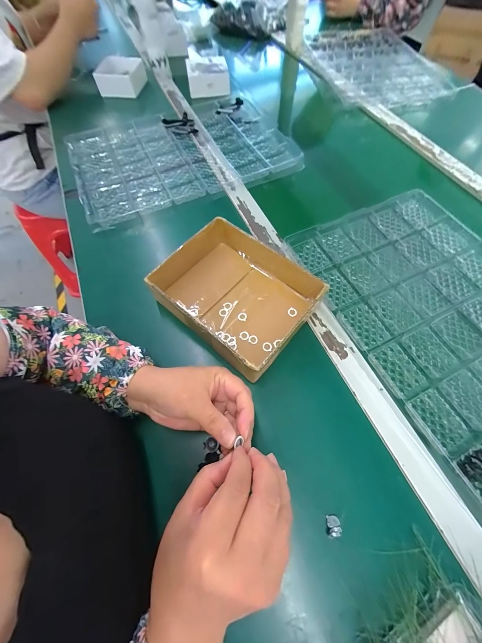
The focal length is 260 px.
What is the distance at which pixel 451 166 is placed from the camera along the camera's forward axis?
0.562 meters

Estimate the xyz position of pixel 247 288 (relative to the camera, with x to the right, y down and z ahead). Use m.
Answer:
(0.010, -0.052, 0.400)

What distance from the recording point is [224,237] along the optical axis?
1.394 feet

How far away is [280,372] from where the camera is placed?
344 millimetres

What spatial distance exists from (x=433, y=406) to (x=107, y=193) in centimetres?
66.5

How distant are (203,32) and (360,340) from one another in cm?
138.6

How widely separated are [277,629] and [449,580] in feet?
0.545

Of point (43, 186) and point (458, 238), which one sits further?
point (43, 186)

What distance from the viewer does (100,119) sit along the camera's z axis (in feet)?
2.161

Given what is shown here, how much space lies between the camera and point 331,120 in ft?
4.510

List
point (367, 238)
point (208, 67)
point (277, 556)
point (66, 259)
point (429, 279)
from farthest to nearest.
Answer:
point (66, 259), point (208, 67), point (367, 238), point (429, 279), point (277, 556)

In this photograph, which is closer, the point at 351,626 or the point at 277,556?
the point at 277,556

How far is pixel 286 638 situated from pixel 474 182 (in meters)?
0.787

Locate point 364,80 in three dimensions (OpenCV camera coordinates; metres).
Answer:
(0.364, -0.709, 0.752)

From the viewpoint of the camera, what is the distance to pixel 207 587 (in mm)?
142

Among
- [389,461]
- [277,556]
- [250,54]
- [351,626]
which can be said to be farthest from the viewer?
[250,54]

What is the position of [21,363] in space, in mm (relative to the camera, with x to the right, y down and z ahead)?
(-213, 40, 248)

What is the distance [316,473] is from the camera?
0.965 ft

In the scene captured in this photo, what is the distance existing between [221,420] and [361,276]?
32.8 centimetres

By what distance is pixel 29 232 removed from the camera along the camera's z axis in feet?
3.356

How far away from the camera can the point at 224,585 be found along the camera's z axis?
14.2 centimetres

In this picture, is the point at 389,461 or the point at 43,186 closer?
the point at 389,461

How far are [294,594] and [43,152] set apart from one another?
1234mm
